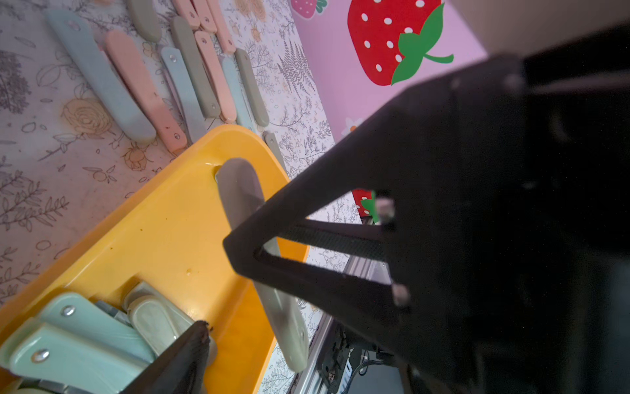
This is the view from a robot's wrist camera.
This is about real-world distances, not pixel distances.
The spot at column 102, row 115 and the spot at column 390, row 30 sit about 49.0 centimeters from each other.
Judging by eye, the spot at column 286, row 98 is 38.9 centimeters from the camera.
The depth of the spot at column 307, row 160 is 41.5 centimeters.
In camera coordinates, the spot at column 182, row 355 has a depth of 7.2 centimeters.
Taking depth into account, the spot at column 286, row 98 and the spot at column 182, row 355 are 38.7 centimeters apart.
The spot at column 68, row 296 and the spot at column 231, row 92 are 24.4 centimeters apart.
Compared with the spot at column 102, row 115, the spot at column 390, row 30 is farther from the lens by 25.5 centimeters.
